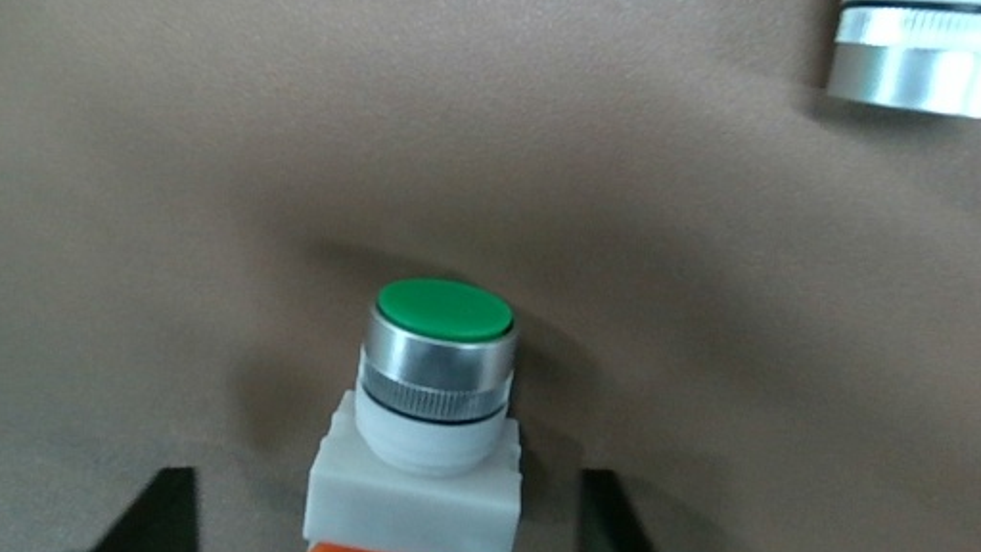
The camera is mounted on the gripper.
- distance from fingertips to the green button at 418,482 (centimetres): 3.8
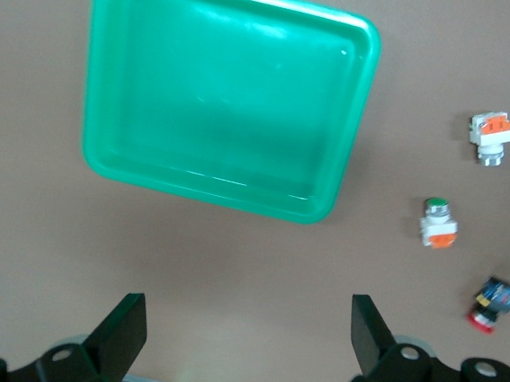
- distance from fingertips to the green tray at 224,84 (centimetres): 32.8
